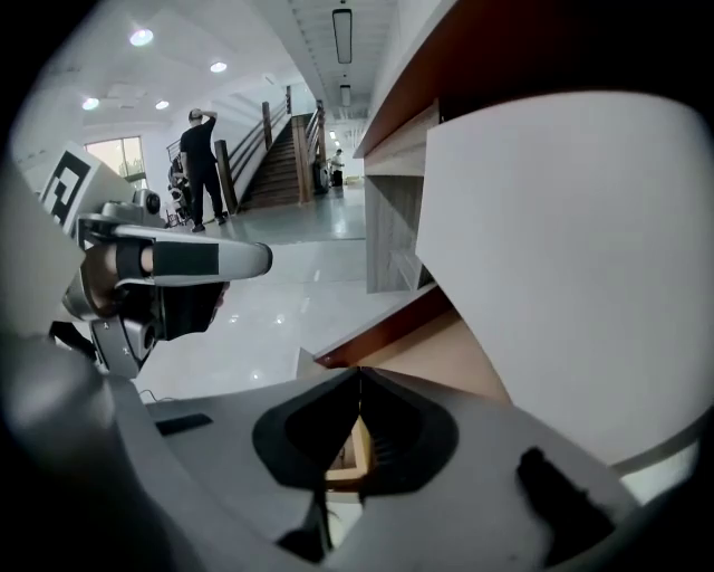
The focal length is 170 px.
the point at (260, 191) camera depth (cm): 255.0
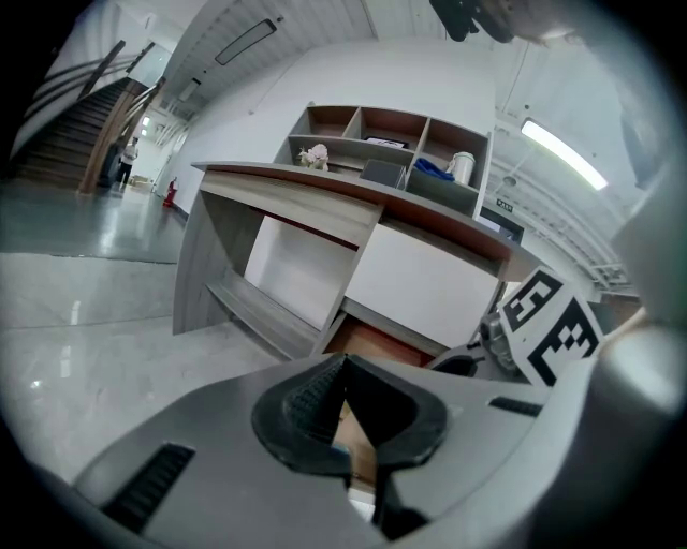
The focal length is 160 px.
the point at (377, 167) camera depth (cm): 30.9
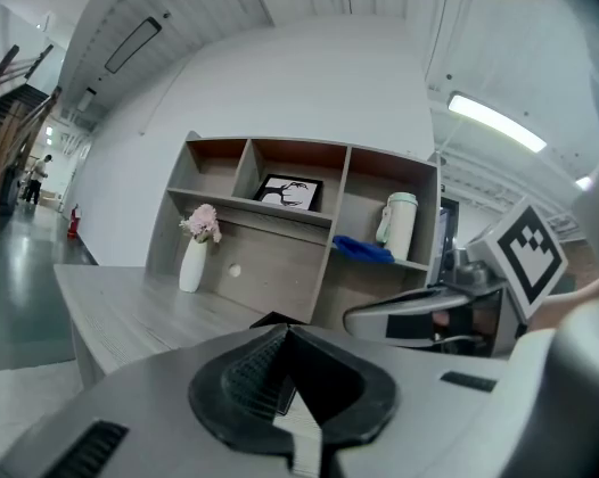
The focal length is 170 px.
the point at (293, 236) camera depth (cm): 54.6
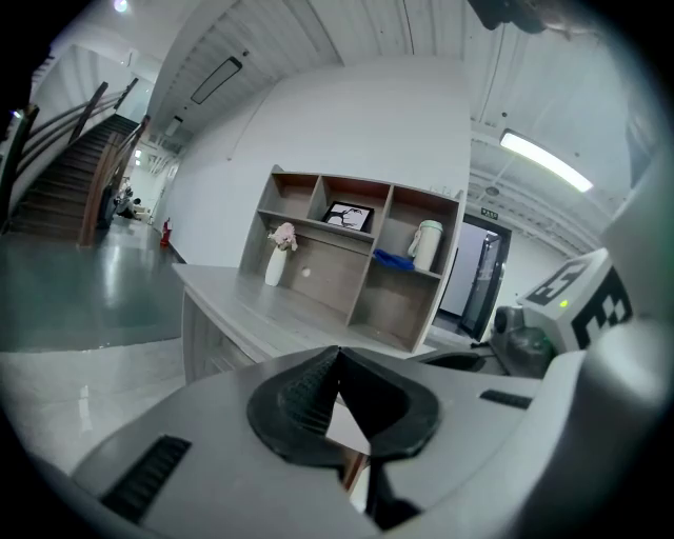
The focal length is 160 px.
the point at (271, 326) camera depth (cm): 38.4
